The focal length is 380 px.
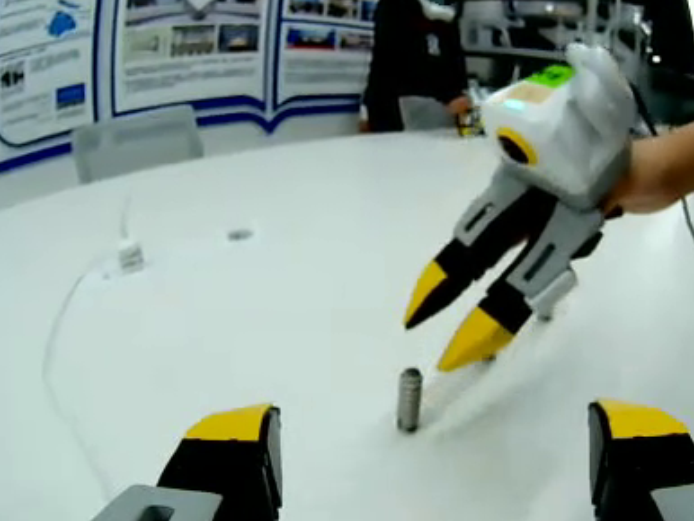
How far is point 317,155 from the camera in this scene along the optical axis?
3.348 feet

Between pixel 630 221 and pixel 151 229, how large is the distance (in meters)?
0.893

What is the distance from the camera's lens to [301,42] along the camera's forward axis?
2.121 metres

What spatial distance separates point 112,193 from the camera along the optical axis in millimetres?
756

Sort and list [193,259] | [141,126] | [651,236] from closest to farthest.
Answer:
[193,259]
[651,236]
[141,126]

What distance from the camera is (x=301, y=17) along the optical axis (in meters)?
2.034

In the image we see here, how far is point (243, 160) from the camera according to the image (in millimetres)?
972

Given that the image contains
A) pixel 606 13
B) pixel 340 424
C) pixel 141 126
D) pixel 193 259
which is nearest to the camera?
pixel 340 424

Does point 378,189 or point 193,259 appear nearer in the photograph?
point 193,259

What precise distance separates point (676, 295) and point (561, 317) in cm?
20.7

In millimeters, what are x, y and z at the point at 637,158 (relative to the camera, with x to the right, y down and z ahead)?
(172, -60, 174)

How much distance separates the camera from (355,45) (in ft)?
7.693

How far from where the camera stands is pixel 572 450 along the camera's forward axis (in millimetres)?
217

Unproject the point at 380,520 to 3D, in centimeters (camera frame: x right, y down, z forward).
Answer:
(1.1, 15.9, 19.4)

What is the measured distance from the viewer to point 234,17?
1.804 metres

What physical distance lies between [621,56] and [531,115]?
10.808 feet

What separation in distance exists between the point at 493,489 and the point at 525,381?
0.113m

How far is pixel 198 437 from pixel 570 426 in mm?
267

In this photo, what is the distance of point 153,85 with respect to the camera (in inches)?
67.78

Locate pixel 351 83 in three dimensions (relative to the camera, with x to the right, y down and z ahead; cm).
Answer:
(-0.8, -123.1, 247.7)

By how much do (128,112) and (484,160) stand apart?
1805mm

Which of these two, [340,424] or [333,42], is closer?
[340,424]

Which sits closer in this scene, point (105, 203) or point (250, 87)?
point (105, 203)
